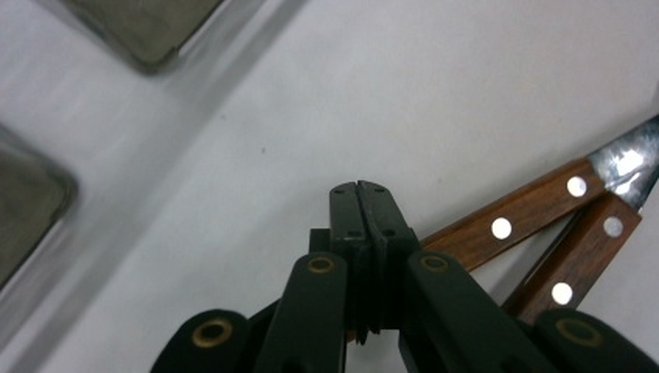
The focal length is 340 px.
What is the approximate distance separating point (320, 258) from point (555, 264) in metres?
0.072

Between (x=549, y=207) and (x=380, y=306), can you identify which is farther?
(x=549, y=207)

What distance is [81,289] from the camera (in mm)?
108

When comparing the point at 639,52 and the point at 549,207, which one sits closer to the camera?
the point at 549,207

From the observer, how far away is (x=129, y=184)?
11.4 cm

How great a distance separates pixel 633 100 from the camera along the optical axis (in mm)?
120

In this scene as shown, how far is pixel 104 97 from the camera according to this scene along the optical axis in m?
0.120

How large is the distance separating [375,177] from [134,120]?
8.7cm

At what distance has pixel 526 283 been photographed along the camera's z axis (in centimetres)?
10.6

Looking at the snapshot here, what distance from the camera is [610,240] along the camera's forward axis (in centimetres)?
10.4

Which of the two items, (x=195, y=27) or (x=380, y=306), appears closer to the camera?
(x=380, y=306)

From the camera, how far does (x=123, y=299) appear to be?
10.8 cm

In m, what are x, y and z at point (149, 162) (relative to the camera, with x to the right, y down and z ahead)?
(-0.062, -0.008, 0.116)

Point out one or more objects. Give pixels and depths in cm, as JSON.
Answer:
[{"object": "riveted handles", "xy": [529, 218], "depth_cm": 10.3}]

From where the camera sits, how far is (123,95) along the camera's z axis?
120mm

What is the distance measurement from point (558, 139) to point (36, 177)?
0.168 meters

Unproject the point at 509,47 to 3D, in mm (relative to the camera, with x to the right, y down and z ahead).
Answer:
(67, -52, 124)
